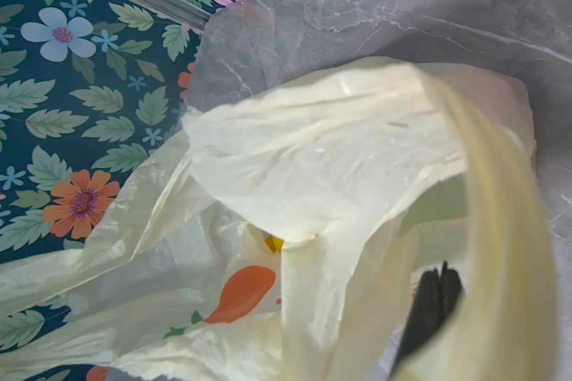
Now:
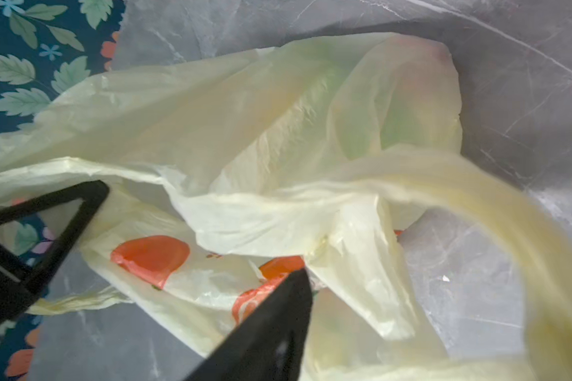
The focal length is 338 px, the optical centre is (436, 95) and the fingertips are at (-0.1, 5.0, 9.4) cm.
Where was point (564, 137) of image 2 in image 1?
out of view
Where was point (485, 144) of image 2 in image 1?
[566, 189]
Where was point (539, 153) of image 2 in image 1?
out of view
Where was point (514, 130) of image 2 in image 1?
out of view
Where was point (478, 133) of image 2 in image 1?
[557, 177]
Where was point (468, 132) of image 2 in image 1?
[545, 175]
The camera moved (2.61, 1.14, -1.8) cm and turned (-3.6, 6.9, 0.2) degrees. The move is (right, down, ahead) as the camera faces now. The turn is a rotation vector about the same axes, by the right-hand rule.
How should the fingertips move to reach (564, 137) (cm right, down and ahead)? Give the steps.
Same point in image 1: out of view, so can't triangulate
Estimated depth ≈ 26.8 cm
Right of the camera ≈ 10.1 cm
Down from the camera ≈ 3.1 cm
From the fingertips = (right, down, depth) - fingertips = (10.1, 3.1, 26.8) - (-0.1, 5.0, 9.4) = (10.2, -1.9, 17.4) cm
Between the fingers? no
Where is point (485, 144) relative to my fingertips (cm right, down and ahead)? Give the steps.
Same point in image 1: (566, 189)
Lens distortion: small
Corrected for the turn = (566, 189) rotated by (3.6, -6.9, -0.2) degrees = (520, 163)
Disparity in x = 520 - 485 = 35 px
Pixels from centre = 520 - 436 = 84 px
Depth = (focal length * move right - pixels from centre * move ahead) / disparity = (338 * 2.61 - 84 * (-1.8)) / 35 = (882.18 - (-151.2)) / 35 = 1033.38 / 35 = 29.5 cm
Right of the camera ≈ 4.2 cm
Down from the camera ≈ 4.0 cm
From the fingertips = (right, down, depth) - fingertips = (4.2, 4.0, 29.5) - (-0.1, 5.0, 9.4) = (4.3, -1.0, 20.1) cm
Between the fingers? no
